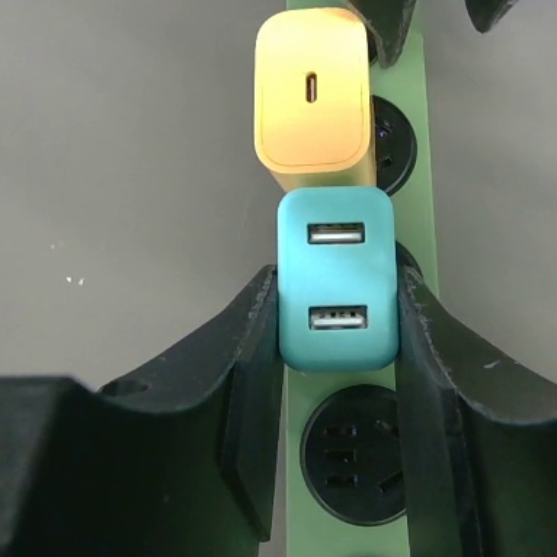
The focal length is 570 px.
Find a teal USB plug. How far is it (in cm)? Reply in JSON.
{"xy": [336, 243], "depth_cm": 13.2}
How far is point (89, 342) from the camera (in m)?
0.206
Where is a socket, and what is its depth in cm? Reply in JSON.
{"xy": [349, 451], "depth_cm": 15.6}
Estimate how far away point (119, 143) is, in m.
0.223
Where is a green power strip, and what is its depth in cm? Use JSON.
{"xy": [317, 534], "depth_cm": 16.0}
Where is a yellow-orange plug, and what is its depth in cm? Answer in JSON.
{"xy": [314, 119], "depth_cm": 13.5}
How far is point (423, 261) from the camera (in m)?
0.168
